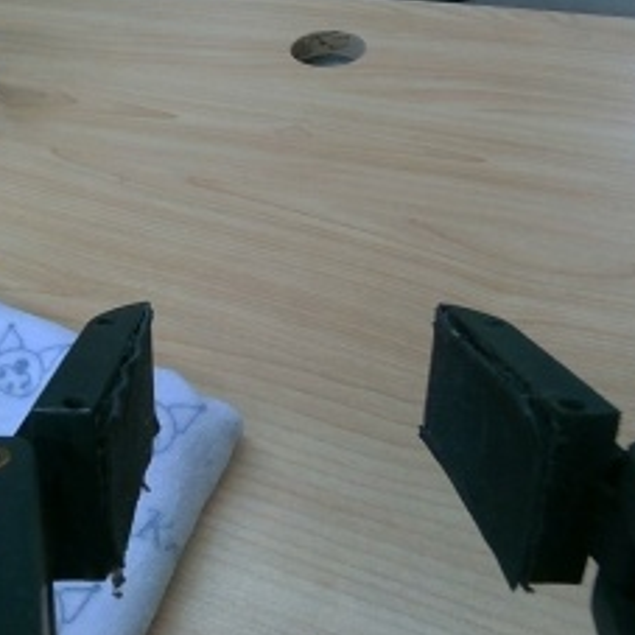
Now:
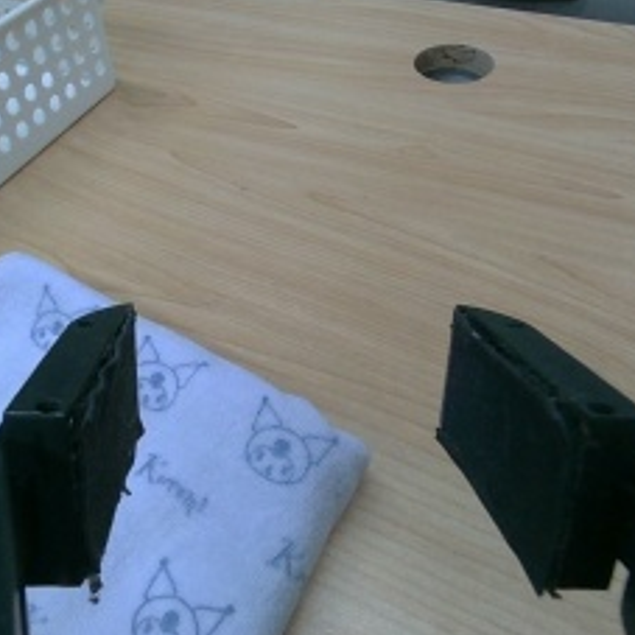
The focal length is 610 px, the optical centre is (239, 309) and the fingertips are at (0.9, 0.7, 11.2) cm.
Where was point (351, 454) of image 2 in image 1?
[220, 420]
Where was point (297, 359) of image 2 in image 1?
[176, 338]
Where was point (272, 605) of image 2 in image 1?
[140, 578]
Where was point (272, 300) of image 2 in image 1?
[152, 284]
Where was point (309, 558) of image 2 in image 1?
[179, 527]
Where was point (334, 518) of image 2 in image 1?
[208, 487]
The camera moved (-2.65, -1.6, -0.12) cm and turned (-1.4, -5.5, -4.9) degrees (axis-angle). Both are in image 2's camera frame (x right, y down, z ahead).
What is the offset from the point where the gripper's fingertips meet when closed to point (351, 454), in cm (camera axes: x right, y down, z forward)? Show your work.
Match in image 1: (220, 420)
Lens distortion: small
With the camera's turn undone = (220, 420) rotated by (1.4, 5.5, 4.9) degrees = (270, 405)
Parallax in x = 270 - 351 = -81 px
Pixels from centre = 270 - 239 = 31 px
Depth = (focal length × move right - pixels from centre × move ahead) / parallax = (610 × (-2.65) - 31 × (-0.12)) / (-81) = (-1616.5 - (-3.72)) / (-81) = -1612.78 / (-81) = 19.9 cm
Right of the camera = (x - centre x) × depth / focal length = (351 - 239) × 19.9 / 610 = 3.7 cm
Down from the camera = (y - centre y) × depth / focal length = (454 - 309) × 19.9 / 610 = 4.7 cm
From the fingertips = (right, down, depth) - fingertips = (3.7, 4.7, 19.9) - (0.9, 0.7, 11.2) = (2.8, 4.0, 8.7) cm
Between the fingers? no
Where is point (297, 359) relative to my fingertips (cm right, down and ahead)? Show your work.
Match in image 1: (176, 338)
Lens distortion: small
With the camera's turn undone = (176, 338) rotated by (1.4, 5.5, 4.9) degrees = (233, 320)
Parallax in x = 233 - 297 = -64 px
Pixels from centre = 233 - 239 = -6 px
Depth = (focal length × move right - pixels from centre × move ahead) / parallax = (610 × (-2.65) - (-6) × (-0.12)) / (-64) = (-1616.5 - 0.72) / (-64) = -1617.22 / (-64) = 25.3 cm
Right of the camera = (x - centre x) × depth / focal length = (297 - 239) × 25.3 / 610 = 2.4 cm
Down from the camera = (y - centre y) × depth / focal length = (359 - 309) × 25.3 / 610 = 2.1 cm
From the fingertips = (right, down, depth) - fingertips = (2.4, 2.1, 25.3) - (0.9, 0.7, 11.2) = (1.5, 1.4, 14.1) cm
Between the fingers? no
